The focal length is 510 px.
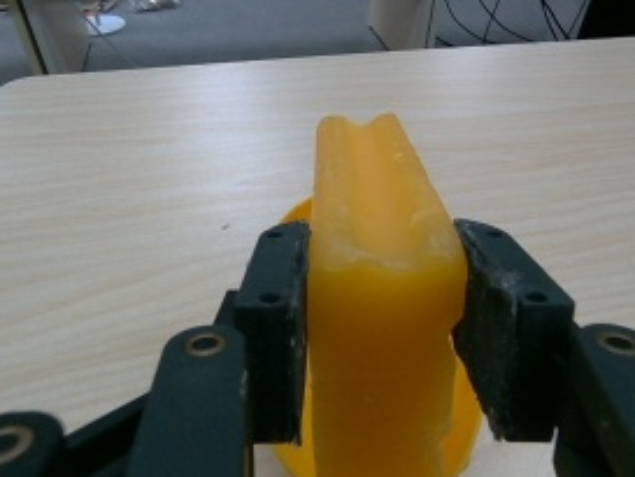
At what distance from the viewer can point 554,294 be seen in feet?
0.25

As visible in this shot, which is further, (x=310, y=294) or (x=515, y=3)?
(x=515, y=3)

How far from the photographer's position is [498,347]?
79 millimetres

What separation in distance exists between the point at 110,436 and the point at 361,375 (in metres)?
0.04

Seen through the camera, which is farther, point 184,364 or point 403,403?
point 403,403

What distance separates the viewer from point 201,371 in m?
0.07

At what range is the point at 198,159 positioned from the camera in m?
0.32

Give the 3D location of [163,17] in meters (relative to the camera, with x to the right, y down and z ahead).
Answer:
(-0.671, -0.969, 2.213)

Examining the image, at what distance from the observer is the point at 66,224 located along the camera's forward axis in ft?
0.88

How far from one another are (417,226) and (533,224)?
0.21m

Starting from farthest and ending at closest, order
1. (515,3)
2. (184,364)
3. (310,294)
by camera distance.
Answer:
1. (515,3)
2. (310,294)
3. (184,364)

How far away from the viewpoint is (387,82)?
40.3 centimetres

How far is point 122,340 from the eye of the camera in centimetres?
21.7

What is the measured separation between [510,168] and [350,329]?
265 millimetres

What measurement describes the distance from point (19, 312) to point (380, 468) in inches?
7.41

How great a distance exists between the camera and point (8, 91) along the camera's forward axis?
373 millimetres

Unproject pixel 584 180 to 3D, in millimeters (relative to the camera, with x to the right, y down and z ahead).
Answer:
(171, -37, 313)

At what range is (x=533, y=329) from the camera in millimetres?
73

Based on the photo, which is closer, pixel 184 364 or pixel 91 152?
pixel 184 364

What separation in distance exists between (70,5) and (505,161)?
1.80 m

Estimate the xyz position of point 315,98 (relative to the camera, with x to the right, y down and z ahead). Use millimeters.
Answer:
(-1, -105, 377)

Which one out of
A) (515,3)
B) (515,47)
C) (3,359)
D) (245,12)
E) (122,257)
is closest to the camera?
(3,359)

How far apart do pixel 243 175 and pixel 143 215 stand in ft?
0.20
